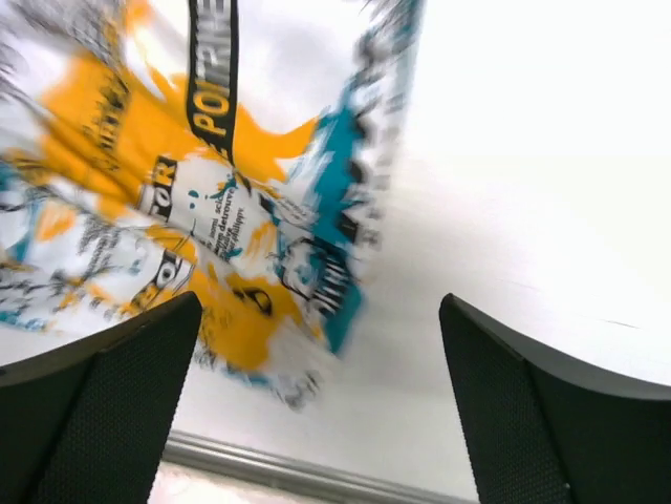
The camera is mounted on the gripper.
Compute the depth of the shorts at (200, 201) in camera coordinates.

About 0.234 m from the camera.

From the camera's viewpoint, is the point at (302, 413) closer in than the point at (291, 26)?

No.

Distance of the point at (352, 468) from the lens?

0.292 m or so.

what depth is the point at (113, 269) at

0.252 m, roughly.

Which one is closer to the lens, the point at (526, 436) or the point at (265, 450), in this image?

The point at (526, 436) is nearer the lens.

